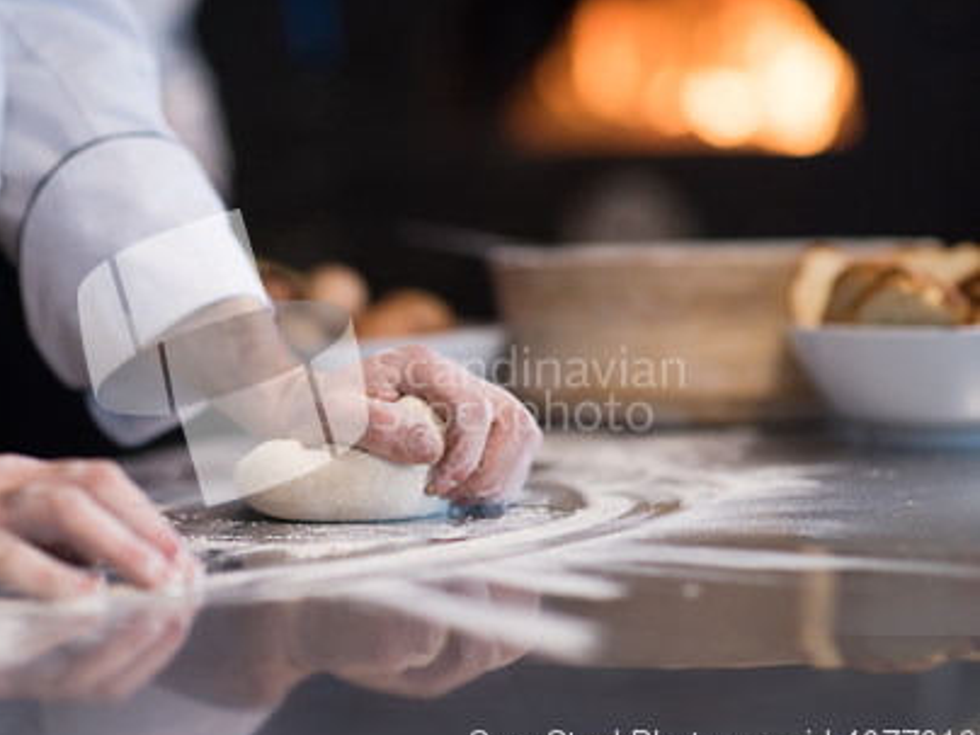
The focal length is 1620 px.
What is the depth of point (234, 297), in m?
1.001
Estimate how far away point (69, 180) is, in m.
1.043
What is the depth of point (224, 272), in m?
1.006
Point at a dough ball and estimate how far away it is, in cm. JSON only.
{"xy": [338, 481], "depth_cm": 91.2}
